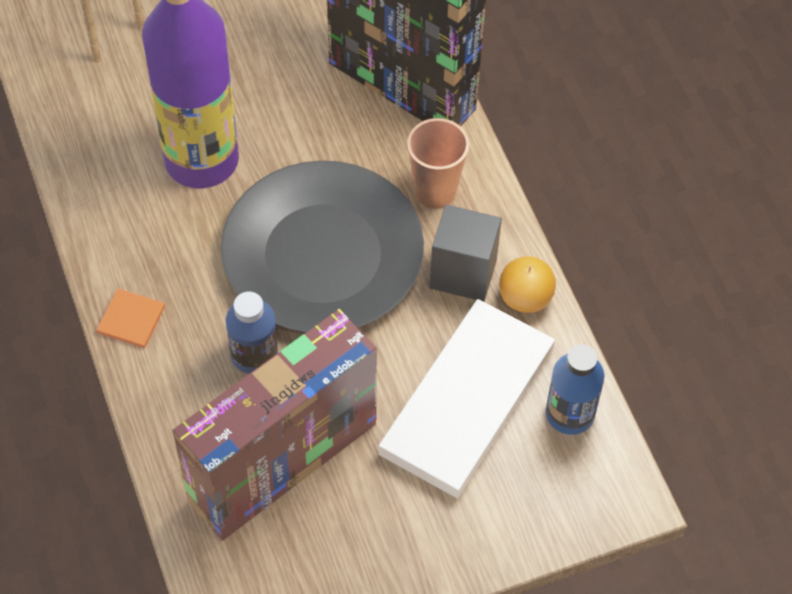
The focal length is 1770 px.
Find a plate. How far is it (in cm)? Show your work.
Location: (323, 244)
Opposite edges: (221, 254), (422, 236)
Size in pixels = sqrt((422 - 221)^2 + (254 - 236)^2) = 202 px
Actual size: about 22.7 cm
Distance from the camera = focal length * actual size / size in pixels = 1770 * 22.7 / 202 = 198.9 cm
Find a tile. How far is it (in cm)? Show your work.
Location: (131, 318)
Opposite edges: (107, 310), (155, 325)
Size in pixels = sqrt((155 - 107)^2 + (325 - 310)^2) = 50 px
Actual size: about 5.7 cm
Distance from the camera = focal length * actual size / size in pixels = 1770 * 5.7 / 50 = 201.8 cm
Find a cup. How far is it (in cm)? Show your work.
Location: (437, 161)
Opposite edges: (438, 118), (438, 208)
Size in pixels = 208 - 118 = 90 px
Actual size: about 10.7 cm
Distance from the camera = focal length * actual size / size in pixels = 1770 * 10.7 / 90 = 210.4 cm
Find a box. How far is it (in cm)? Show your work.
Location: (465, 252)
Opposite edges: (433, 245), (496, 260)
Size in pixels = sqrt((496 - 433)^2 + (260 - 245)^2) = 65 px
Actual size: about 7.3 cm
Distance from the camera = focal length * actual size / size in pixels = 1770 * 7.3 / 65 = 198.8 cm
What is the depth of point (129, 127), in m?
2.098
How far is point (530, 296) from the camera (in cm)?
193.3
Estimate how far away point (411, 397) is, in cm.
189.6
